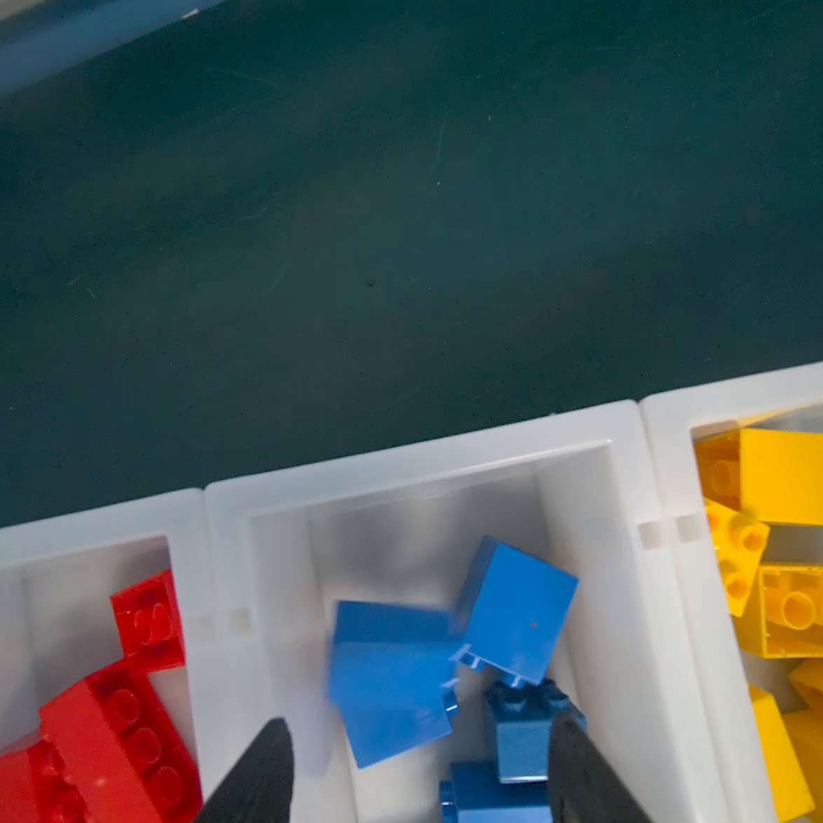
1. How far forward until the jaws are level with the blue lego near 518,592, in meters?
0.063 meters.
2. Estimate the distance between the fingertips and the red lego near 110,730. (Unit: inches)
5.4 inches.
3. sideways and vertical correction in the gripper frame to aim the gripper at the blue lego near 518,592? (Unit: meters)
0.034 meters to the right; 0.033 meters down.
